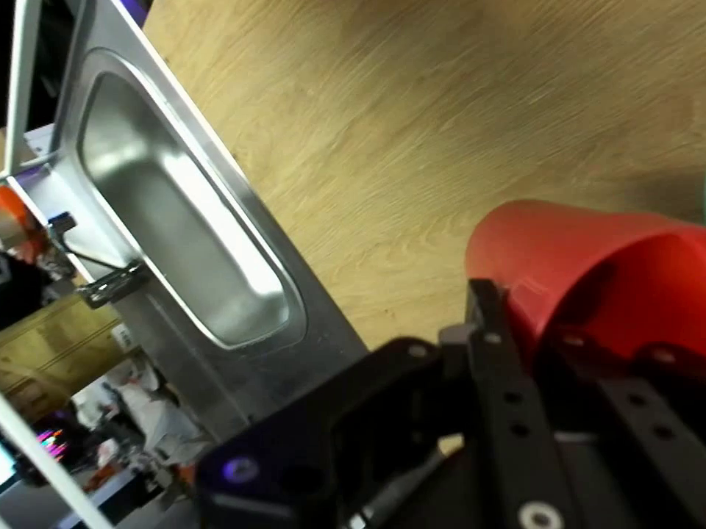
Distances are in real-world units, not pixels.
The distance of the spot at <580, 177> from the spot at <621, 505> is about 13 inches.
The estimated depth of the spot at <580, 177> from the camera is 14 inches.
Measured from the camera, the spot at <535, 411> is 4 inches away.
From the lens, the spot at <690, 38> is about 11 inches away.
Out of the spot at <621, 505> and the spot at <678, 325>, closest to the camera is the spot at <621, 505>.
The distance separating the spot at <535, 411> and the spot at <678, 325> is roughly 4 inches.
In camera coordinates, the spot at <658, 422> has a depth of 3 inches.
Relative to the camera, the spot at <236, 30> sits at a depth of 20 inches.
